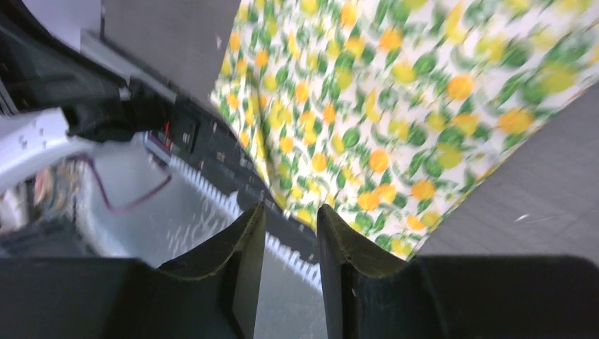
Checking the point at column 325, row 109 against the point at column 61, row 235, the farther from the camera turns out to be the point at column 61, row 235.
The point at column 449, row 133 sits 28.4 cm from the camera.
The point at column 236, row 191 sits 48.2 cm from the camera.
